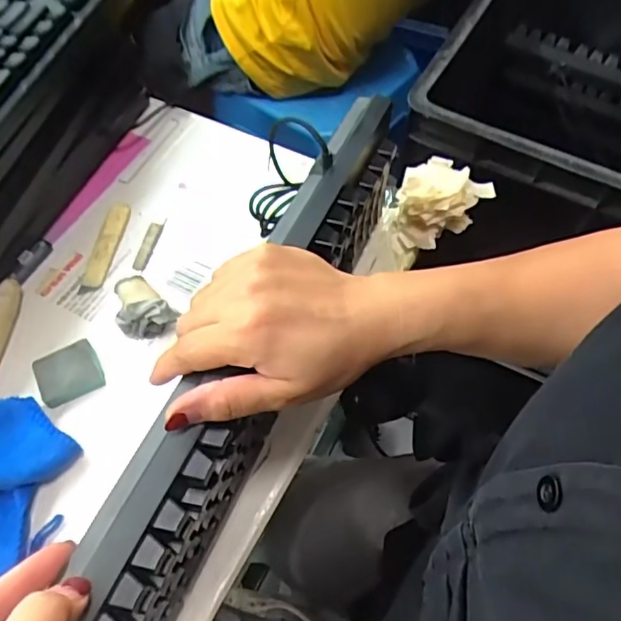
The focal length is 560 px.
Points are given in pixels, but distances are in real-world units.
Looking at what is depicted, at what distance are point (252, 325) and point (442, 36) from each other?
1.145 metres

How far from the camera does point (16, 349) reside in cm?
46.9

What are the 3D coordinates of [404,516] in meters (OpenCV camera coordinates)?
(0.090, 0.197, 0.537)

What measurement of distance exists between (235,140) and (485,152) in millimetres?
259

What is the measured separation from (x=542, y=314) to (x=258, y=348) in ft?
0.579

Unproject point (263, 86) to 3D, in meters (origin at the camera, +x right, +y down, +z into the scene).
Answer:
(-0.078, -0.373, 0.934)

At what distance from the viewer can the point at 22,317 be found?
48.2 cm

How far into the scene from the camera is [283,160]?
599 millimetres

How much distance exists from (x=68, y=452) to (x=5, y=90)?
287mm

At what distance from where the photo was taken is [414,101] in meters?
0.549

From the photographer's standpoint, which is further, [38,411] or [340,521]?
[340,521]

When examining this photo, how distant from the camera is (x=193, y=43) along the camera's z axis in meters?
0.939

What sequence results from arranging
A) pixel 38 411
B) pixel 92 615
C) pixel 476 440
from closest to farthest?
pixel 92 615 < pixel 476 440 < pixel 38 411

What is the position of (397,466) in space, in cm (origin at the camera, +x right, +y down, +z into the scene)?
(9.4, 16.8, 60.2)

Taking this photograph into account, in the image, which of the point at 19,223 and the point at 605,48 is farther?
the point at 605,48

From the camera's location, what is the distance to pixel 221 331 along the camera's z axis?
29.1 centimetres

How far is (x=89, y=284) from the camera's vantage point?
0.507 metres

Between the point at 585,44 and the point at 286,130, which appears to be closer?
the point at 585,44

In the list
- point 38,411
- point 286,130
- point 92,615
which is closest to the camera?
point 92,615

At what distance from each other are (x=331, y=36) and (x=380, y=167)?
1.639 ft

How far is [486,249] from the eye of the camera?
1.791 ft

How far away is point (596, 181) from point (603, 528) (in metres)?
0.420

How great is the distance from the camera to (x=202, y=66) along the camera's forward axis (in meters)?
0.957
